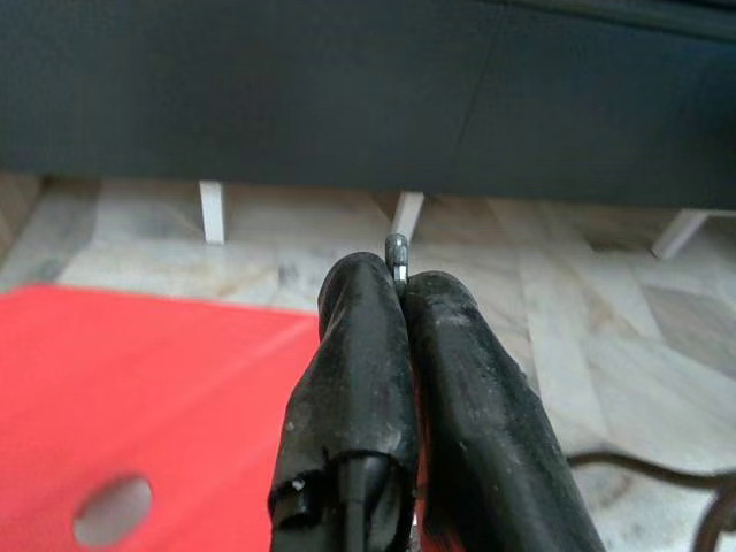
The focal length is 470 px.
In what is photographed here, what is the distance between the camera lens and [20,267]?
858 mm

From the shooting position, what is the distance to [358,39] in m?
0.646

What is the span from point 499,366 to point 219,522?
19.7cm

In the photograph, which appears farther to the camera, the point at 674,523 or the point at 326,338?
the point at 674,523

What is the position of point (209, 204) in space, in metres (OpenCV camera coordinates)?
(-0.301, -0.128, 0.912)

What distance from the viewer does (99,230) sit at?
3.136 feet

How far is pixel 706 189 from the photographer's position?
3.191ft

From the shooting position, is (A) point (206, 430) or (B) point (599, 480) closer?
(A) point (206, 430)

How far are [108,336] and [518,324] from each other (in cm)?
84.7

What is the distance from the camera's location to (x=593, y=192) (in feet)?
3.043

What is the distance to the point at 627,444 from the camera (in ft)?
2.668

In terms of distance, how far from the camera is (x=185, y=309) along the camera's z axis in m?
0.294

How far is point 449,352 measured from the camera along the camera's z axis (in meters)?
0.064

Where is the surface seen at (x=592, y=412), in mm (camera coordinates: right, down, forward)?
(420, 261, 847)

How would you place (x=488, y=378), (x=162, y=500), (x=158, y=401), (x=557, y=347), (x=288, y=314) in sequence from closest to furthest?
(x=488, y=378)
(x=162, y=500)
(x=158, y=401)
(x=288, y=314)
(x=557, y=347)

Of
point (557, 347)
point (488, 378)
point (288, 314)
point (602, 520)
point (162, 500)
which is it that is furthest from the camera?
point (557, 347)

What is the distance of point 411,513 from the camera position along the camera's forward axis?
6.0 cm

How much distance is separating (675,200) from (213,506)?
1.095 metres

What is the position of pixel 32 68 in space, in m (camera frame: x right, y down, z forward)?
(-0.431, -0.263, 0.609)

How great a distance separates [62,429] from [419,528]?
0.231 m

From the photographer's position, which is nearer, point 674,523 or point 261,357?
point 261,357

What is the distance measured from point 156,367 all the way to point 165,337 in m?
0.021

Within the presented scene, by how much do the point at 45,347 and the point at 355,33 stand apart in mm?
556
